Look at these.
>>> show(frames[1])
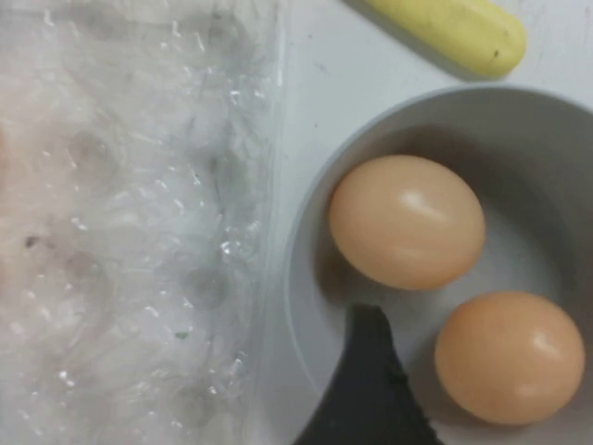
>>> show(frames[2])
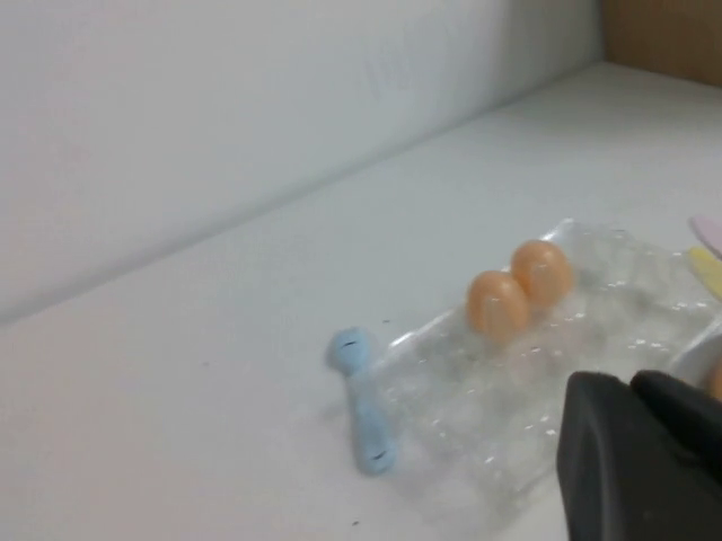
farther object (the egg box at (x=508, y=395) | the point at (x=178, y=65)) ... The point at (x=178, y=65).
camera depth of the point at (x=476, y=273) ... 609 millimeters.
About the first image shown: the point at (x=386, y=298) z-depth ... 210 millimeters.
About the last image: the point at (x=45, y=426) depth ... 573 millimeters.
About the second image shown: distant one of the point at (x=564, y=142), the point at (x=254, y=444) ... The point at (x=564, y=142).
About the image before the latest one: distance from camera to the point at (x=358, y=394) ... 77 millimeters.
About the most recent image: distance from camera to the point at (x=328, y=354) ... 560 millimeters.
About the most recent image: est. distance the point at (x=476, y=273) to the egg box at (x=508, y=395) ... 163 millimeters.
